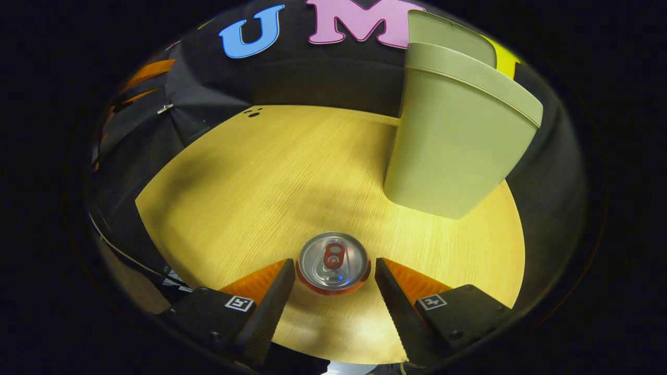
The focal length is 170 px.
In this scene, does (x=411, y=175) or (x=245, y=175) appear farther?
(x=245, y=175)

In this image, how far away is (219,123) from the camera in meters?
0.644

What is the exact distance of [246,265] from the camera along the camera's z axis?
206mm

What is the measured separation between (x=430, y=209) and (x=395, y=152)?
5.05 inches

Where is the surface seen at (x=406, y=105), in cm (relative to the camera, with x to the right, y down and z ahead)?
(9.1, -12.4, 16.6)

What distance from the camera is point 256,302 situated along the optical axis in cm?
7.2

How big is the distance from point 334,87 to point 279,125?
249mm

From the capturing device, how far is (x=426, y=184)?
8.73 inches

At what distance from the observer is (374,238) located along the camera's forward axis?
23.9cm

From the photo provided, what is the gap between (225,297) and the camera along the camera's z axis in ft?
0.208

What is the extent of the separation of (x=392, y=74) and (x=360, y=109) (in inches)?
8.31

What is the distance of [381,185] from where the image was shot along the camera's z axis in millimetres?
309

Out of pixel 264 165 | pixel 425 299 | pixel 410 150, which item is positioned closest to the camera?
pixel 425 299

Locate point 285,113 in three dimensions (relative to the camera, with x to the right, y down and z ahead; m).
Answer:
(-0.179, -0.349, 0.553)

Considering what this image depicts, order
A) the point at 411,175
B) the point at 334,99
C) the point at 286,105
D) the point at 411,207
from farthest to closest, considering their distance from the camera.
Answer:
1. the point at 286,105
2. the point at 334,99
3. the point at 411,207
4. the point at 411,175

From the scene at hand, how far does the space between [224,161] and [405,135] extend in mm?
423

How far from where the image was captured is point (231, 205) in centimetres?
27.9

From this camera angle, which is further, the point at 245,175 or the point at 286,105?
the point at 286,105

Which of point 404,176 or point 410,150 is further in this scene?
point 404,176

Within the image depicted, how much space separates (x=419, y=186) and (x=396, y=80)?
0.403 meters

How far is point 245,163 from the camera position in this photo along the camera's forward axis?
0.361 metres

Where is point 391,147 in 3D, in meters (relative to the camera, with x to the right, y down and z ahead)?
(0.149, -0.135, 0.394)
